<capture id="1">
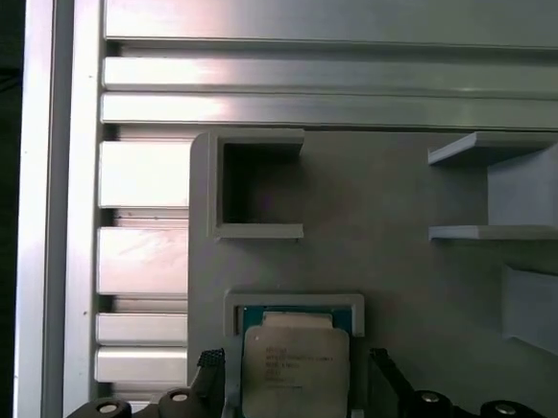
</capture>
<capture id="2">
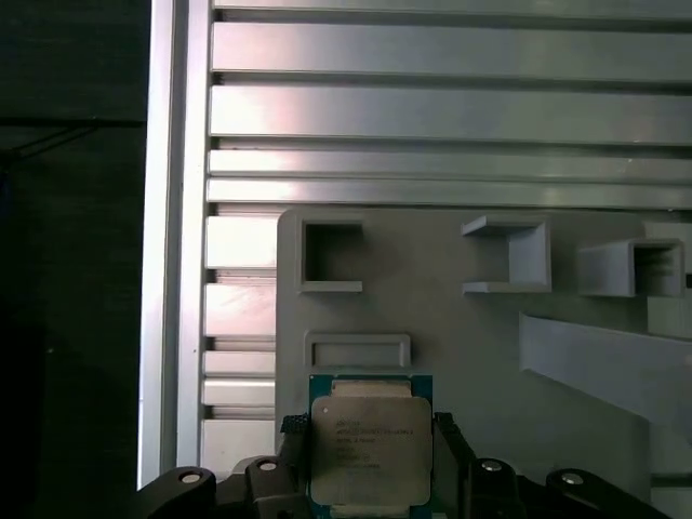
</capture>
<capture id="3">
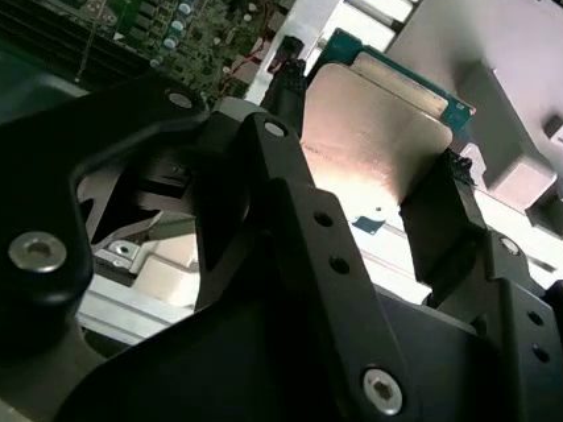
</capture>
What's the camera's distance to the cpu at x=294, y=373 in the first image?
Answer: 6.0 inches.
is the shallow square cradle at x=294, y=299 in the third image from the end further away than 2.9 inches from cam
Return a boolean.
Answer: True
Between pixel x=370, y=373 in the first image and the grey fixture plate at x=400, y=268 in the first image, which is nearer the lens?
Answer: Pixel x=370, y=373 in the first image.
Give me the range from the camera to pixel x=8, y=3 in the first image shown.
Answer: 40.8 inches.
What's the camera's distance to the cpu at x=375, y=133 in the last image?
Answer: 5.5 inches.
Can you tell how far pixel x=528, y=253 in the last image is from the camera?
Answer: 19.0 inches.
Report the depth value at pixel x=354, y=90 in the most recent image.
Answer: 5.2 inches.
